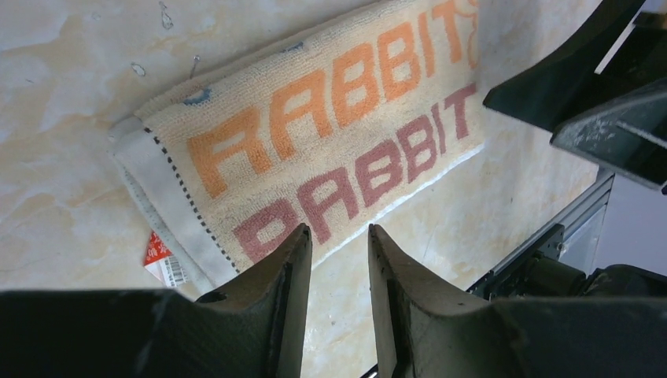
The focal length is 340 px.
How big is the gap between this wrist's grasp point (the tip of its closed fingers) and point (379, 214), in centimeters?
9.4

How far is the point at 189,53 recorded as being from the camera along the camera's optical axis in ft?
0.505

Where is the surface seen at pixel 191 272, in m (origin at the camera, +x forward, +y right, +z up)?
(0.180, -0.079, -0.045)

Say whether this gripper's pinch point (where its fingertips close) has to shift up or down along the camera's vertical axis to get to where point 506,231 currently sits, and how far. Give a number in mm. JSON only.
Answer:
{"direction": "down", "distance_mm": 33}

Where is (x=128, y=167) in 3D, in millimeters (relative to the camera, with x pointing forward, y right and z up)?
(148, -92, 9)

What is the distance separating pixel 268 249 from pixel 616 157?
20.6 cm

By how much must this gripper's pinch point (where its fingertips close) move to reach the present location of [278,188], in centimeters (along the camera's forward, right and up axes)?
(3.8, -3.4, 2.0)

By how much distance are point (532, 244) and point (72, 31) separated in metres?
0.534

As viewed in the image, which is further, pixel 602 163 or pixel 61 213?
pixel 602 163

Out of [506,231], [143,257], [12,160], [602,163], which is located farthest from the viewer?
[506,231]

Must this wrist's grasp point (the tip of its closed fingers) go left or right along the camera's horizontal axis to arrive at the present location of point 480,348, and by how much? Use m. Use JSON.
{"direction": "right", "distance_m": 0.017}

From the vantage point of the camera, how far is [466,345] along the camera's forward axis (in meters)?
0.045

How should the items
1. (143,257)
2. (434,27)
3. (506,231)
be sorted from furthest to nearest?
(506,231) > (434,27) > (143,257)

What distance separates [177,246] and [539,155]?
16.17 inches

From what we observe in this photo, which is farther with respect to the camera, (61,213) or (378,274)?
(61,213)

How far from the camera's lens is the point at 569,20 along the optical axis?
357 mm

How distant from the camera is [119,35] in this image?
0.137 metres

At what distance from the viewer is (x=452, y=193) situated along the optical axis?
319 mm

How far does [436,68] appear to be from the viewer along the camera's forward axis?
23.7 cm

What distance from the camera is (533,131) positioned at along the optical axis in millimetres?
384

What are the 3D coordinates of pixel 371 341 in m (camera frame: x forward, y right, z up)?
(0.310, 0.030, -0.140)

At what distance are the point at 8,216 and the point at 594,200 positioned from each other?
0.756 meters

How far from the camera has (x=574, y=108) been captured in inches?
9.86

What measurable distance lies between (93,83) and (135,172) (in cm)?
3.9

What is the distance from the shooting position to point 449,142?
0.268m

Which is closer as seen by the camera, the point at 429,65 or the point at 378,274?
the point at 378,274

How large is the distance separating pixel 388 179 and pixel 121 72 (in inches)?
6.36
